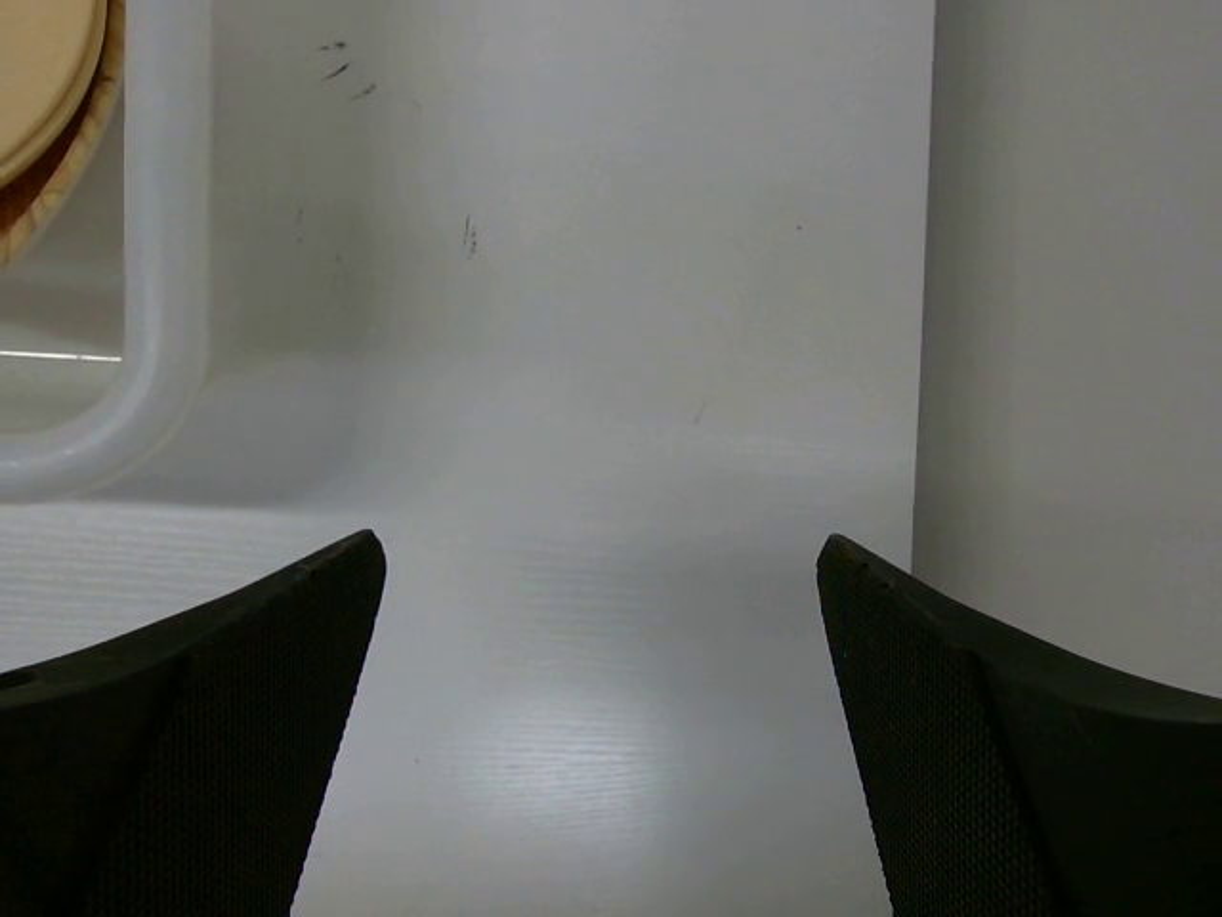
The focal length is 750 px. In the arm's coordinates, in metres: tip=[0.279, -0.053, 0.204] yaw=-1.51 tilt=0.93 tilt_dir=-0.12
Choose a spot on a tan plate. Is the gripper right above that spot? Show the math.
Tan plate: pixel (31, 199)
Going straight down, the gripper lands at: (517, 512)
Error right in the image ≈ -0.166 m
Error up in the image ≈ 0.105 m
Image right, in the arm's axes = (cos(yaw), sin(yaw)) = (cos(-1.51), sin(-1.51)) = (0.061, -0.998)
Image up, in the arm's axes = (-sin(yaw), cos(yaw)) = (0.998, 0.061)
Move = error right * image right + error up * image up = -0.166 * (0.061, -0.998) + 0.105 * (0.998, 0.061) = (0.095, 0.172) m
New position = tip + move = (0.279, -0.053) + (0.095, 0.172) = (0.374, 0.119) m
Length of the move = sqrt(0.095^2 + 0.172^2) = 0.196 m
Lined up (within 0.02 m)? 0.196 >= 0.02, so no
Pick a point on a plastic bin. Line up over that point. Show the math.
Plastic bin: pixel (83, 453)
Going straight down, the gripper lands at: (517, 512)
Error right in the image ≈ -0.120 m
Error up in the image ≈ 0.019 m
Image right, in the arm's axes = (cos(yaw), sin(yaw)) = (cos(-1.51), sin(-1.51)) = (0.061, -0.998)
Image up, in the arm's axes = (-sin(yaw), cos(yaw)) = (0.998, 0.061)
Move = error right * image right + error up * image up = -0.120 * (0.061, -0.998) + 0.019 * (0.998, 0.061) = (0.012, 0.121) m
New position = tip + move = (0.279, -0.053) + (0.012, 0.121) = (0.291, 0.068) m
Length of the move = sqrt(0.012^2 + 0.121^2) = 0.122 m
Already lined up (within 0.02 m)? 0.122 >= 0.02, so no
